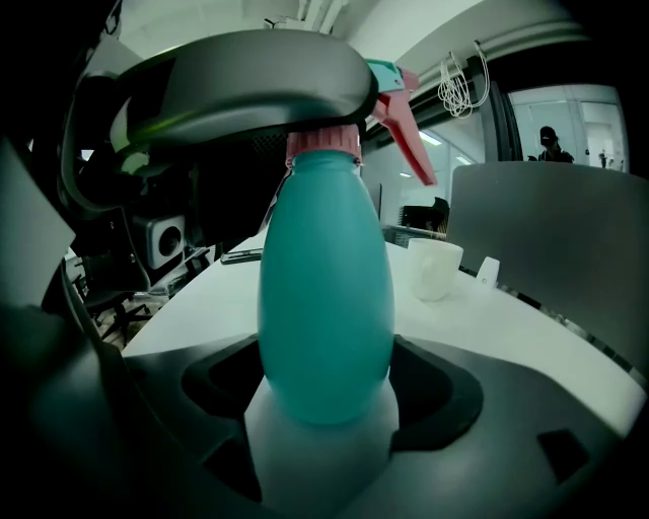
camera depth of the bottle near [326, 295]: 5.2 cm
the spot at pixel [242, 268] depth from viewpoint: 31.5 cm
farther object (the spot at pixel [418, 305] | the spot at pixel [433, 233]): The spot at pixel [433, 233]
